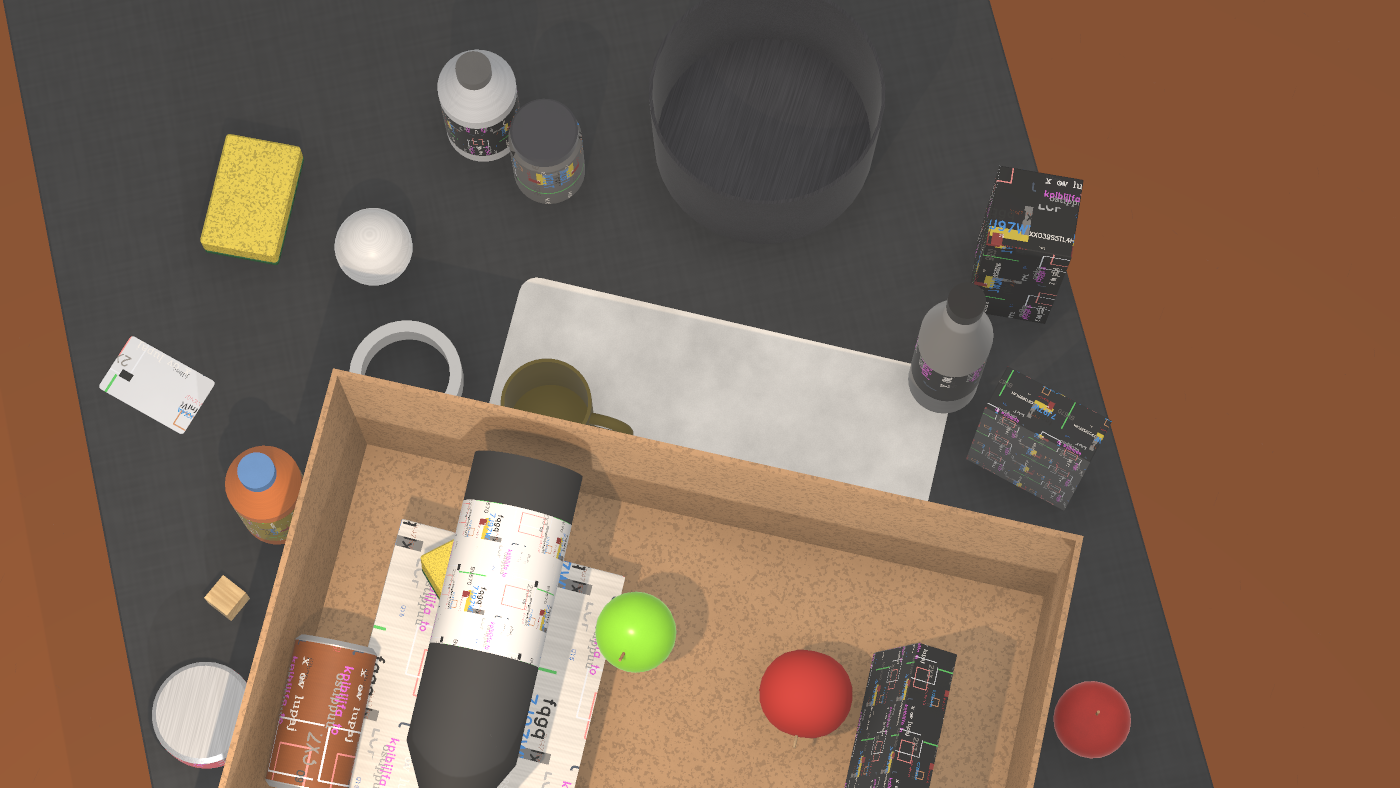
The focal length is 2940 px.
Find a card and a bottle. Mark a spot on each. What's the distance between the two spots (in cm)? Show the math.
Card: pixel (157, 385), depth ≈ 253.0 cm
Bottle: pixel (478, 104), depth ≈ 248.2 cm
Gap in the image plane ≈ 36.7 cm
Depth gap = 253.0 − 248.2 = 4.8 cm
Total distance = √(gap in the image plane² + depth gap²) = √(36.7² + 4.8²) = 37.0 cm
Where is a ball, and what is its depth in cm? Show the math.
Pixel: (373, 246)
Opposite edges: (339, 229), (407, 263)
Span in pixels = √((407 − 339)² + (263 − 229)²) = 76 px
Physical span ≈ 6.5 cm
Distance = focal length × physical span ÷ span in pixels = 2940 × 6.5 ÷ 76 = 251.4 cm
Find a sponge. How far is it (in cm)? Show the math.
Pixel: (252, 199)
Opposite edges: (238, 257), (266, 141)
Span in pixels = √((266 − 238)² + (257 − 141)²) = 119 px
Physical span ≈ 10.7 cm
Distance = focal length × physical span ÷ span in pixels = 2940 × 10.7 ÷ 119 = 264.4 cm
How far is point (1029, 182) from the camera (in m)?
2.384
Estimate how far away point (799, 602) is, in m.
2.479
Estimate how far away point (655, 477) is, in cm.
239.0
